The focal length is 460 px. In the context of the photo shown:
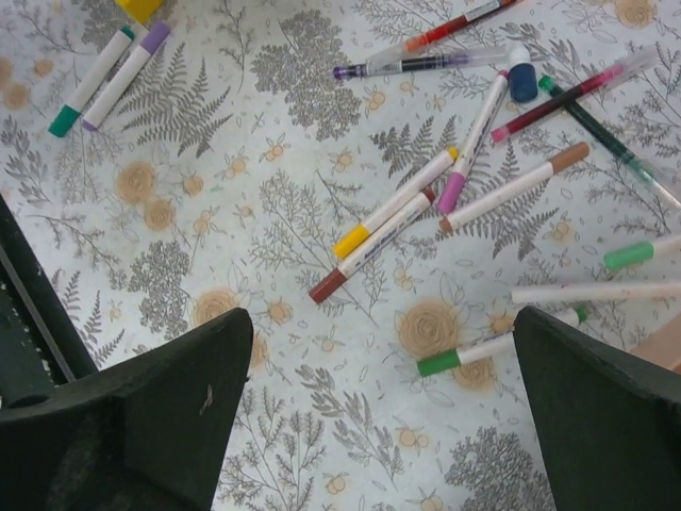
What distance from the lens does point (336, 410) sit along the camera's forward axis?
34.2 cm

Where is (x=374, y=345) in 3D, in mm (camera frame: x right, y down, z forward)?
(26, 68, 344)

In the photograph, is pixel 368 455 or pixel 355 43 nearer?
pixel 368 455

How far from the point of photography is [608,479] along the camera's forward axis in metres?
0.083

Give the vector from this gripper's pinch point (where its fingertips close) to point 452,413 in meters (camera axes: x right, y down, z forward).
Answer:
(0.066, 0.092, 0.171)

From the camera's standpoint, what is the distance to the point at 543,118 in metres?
0.345

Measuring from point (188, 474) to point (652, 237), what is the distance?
1.092 ft

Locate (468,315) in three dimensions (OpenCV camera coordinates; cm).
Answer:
(9.5, 4.4, 33.0)

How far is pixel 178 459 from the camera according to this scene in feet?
0.329

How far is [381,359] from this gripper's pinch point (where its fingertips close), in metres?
0.201

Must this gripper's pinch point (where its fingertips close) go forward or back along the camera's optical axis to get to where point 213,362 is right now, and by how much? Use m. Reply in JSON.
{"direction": "back", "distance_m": 0.029}

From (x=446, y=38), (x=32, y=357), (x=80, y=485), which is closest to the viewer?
(x=80, y=485)

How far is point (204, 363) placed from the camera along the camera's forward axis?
114 mm

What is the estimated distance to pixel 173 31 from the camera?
0.455 meters

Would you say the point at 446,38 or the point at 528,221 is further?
the point at 446,38

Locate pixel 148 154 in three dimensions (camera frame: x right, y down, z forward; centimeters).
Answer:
(-17.1, -9.1, 43.3)

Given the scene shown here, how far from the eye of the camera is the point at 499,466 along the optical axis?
0.998 ft

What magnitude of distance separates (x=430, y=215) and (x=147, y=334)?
0.826ft

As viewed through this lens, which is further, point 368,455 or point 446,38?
point 446,38

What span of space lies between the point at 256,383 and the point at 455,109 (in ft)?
0.880

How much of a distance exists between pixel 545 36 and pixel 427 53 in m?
0.096

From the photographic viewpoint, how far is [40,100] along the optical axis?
47.9 centimetres

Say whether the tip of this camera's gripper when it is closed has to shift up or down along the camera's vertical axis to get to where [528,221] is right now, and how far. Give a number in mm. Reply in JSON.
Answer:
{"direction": "up", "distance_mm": 45}

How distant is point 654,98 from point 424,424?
0.299 metres

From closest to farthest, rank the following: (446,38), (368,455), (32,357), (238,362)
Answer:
(238,362)
(368,455)
(446,38)
(32,357)

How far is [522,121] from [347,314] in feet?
0.637

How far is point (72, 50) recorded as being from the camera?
482mm
